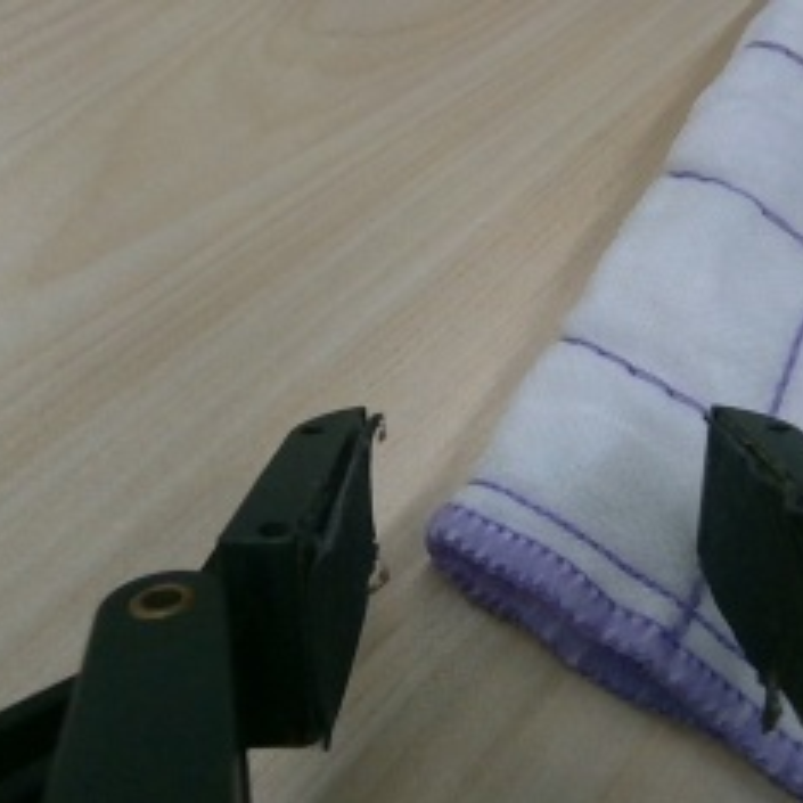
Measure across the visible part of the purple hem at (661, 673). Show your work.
Physical size ≈ 1.1 cm
Edge pixels: (642, 702), (683, 642)
Size in pixels = √((683 − 642)² + (702 − 642)²) = 73 px
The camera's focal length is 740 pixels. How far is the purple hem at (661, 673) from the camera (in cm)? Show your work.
Depth = focal length × physical size ÷ size in pixels = 740 × 1.1 ÷ 73 = 11.2 cm
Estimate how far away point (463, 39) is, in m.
0.179
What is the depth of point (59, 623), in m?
0.114
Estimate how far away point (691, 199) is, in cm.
15.7
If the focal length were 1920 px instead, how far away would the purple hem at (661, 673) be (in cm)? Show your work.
Depth = focal length × physical size ÷ size in pixels = 1920 × 1.1 ÷ 73 = 28.9 cm
